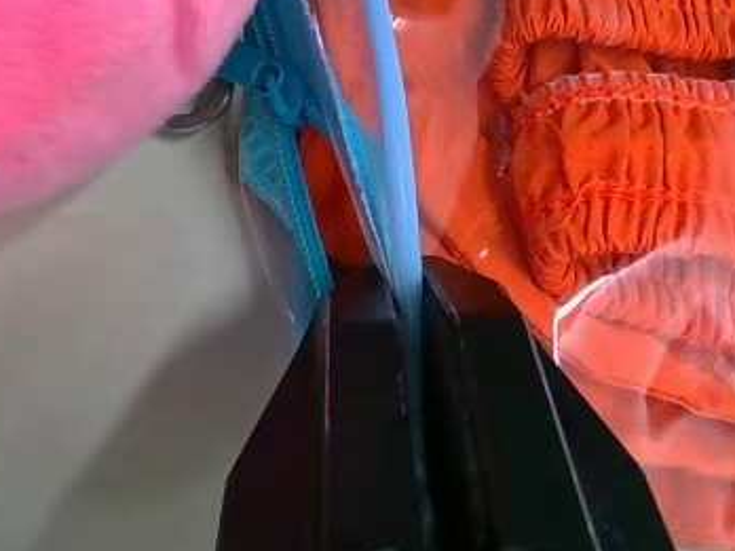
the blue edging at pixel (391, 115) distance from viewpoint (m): 0.094
